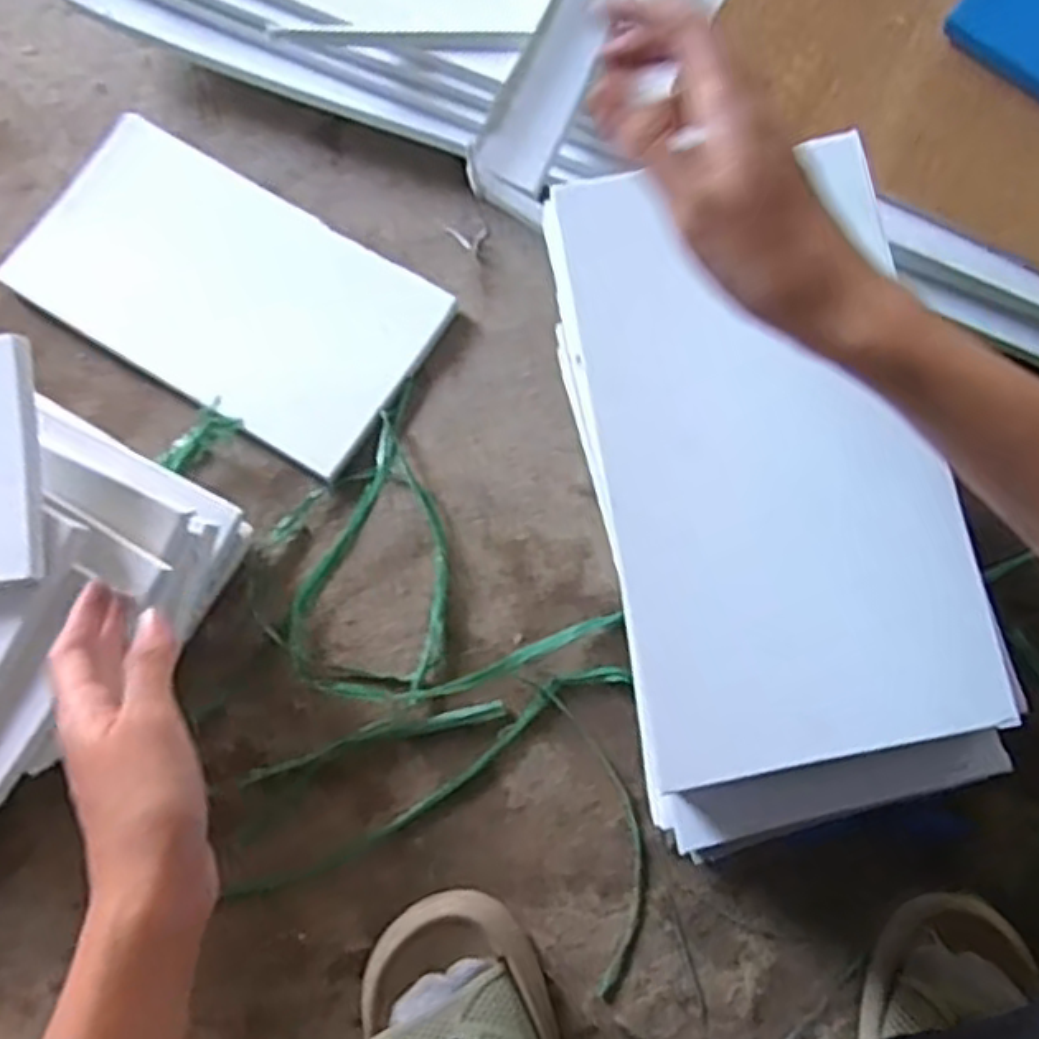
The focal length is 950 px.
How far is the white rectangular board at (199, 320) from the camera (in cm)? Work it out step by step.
Opposite edges: (61, 193), (395, 393)
Physical size ≈ 27.0 cm
Size in pixels = sqrt((395 - 61)^2 + (393 - 193)^2) = 389 px
Distance = focal length * physical size / size in pixels = 950 * 27.0 / 389 = 65.9 cm
